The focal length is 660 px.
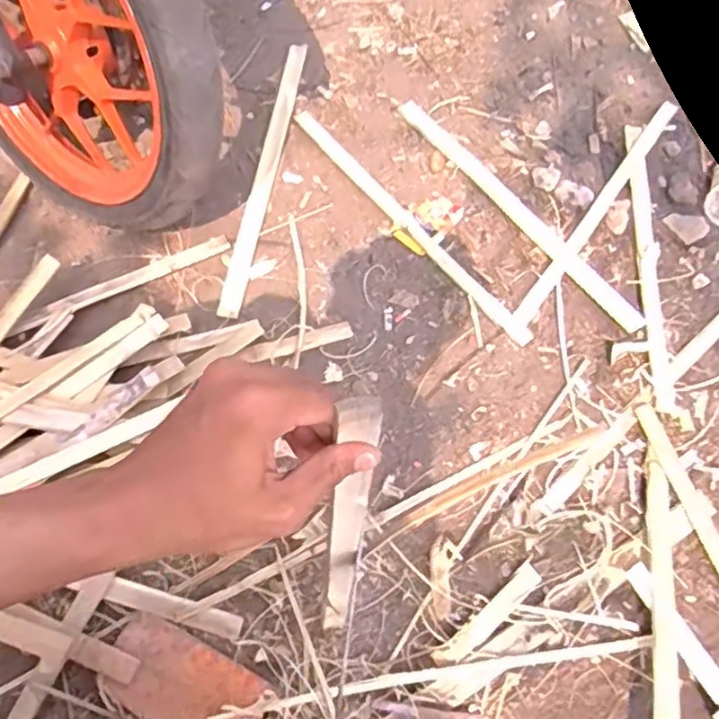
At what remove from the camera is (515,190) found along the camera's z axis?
1054 millimetres

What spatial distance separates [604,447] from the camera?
85.6 centimetres

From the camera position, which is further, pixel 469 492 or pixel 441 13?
pixel 441 13

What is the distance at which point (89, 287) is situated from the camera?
942 mm

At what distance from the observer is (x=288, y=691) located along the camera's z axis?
702mm

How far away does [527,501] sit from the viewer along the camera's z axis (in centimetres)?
82.1

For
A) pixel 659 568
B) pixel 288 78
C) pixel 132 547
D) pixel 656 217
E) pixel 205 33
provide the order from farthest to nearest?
pixel 288 78 → pixel 656 217 → pixel 659 568 → pixel 205 33 → pixel 132 547

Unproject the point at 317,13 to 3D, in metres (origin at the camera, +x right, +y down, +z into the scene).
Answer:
(-0.077, -0.639, 1.216)

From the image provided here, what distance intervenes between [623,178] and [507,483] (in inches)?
22.13

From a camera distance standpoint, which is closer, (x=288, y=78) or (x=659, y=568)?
(x=659, y=568)

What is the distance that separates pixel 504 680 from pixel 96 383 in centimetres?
59.9

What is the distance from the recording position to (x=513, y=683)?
2.409ft

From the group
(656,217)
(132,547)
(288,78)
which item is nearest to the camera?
(132,547)

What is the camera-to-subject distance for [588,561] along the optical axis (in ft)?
2.582

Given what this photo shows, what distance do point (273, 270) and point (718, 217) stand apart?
711mm

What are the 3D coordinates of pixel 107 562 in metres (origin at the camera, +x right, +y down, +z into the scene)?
(-0.114, 0.092, 0.298)

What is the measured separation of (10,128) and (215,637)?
71.3 centimetres

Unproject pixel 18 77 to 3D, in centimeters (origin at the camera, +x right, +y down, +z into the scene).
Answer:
(-40.3, -33.3, 77.7)

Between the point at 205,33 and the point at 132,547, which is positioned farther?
the point at 205,33

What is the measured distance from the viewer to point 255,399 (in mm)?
302

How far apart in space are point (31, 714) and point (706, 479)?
835 mm

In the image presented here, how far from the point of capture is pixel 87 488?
31.2 centimetres

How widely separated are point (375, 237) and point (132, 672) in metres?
0.653
